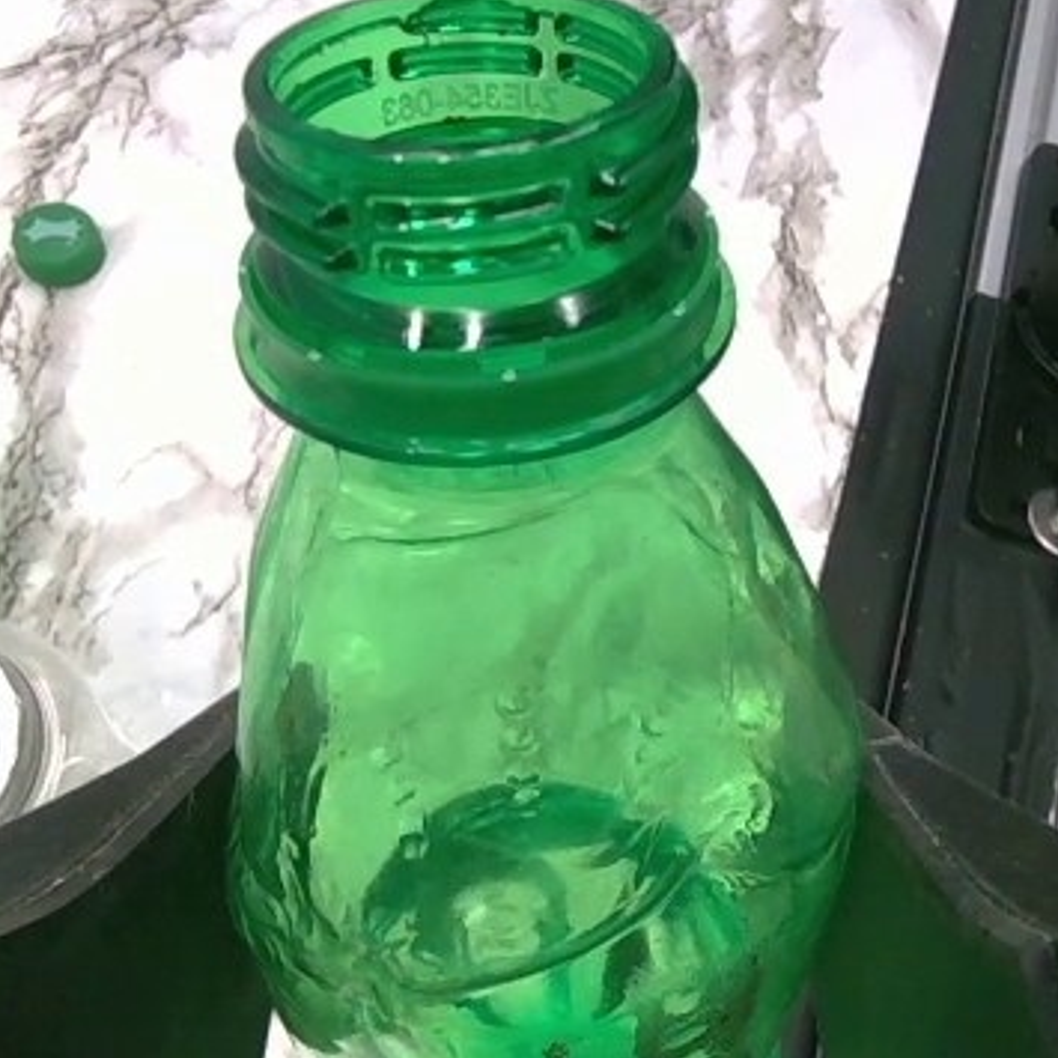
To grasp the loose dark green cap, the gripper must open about 3.1 centimetres.
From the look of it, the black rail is 48.8 centimetres from the camera.
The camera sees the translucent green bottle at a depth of 8.3 centimetres.
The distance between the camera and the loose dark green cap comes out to 41.0 centimetres.
